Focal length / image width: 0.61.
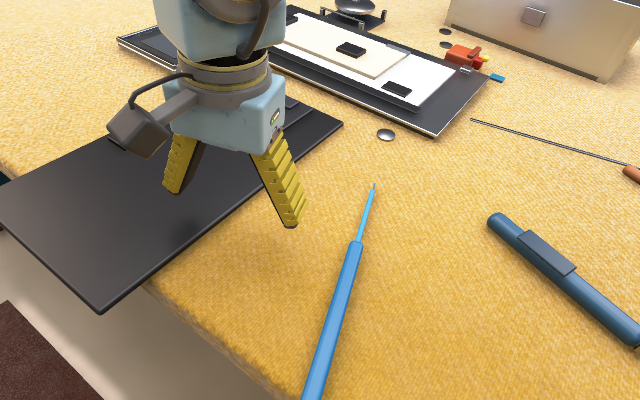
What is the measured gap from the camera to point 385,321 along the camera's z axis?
371 millimetres

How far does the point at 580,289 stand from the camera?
0.394 meters

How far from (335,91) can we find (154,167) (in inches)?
12.09

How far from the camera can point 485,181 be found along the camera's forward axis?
530 millimetres

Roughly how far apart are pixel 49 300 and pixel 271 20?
1225mm

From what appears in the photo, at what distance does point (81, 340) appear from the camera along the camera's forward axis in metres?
1.066

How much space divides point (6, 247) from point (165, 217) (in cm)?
117.6

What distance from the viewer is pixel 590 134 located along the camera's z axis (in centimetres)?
63.9

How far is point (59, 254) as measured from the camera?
1.250 feet

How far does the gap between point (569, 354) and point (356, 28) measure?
700 millimetres

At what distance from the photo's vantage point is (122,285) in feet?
1.193

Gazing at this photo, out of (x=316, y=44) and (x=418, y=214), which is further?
(x=316, y=44)

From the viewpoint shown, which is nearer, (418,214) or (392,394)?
(392,394)

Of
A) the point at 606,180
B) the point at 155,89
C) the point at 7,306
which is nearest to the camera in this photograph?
the point at 606,180

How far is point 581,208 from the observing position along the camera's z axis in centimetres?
50.9

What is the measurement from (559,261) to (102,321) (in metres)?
1.142

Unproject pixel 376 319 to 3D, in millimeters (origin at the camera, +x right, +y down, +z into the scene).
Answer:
(53, 112, 371)

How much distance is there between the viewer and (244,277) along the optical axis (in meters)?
0.391

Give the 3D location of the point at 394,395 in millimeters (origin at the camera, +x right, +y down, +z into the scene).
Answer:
(61, 161, 324)

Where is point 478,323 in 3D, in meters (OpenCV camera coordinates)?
(0.152, 0.118, 0.378)

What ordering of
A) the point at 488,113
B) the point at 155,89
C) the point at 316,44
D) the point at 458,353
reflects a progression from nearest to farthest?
the point at 458,353, the point at 155,89, the point at 488,113, the point at 316,44

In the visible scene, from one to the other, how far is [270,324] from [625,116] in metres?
0.719

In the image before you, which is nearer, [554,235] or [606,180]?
[554,235]
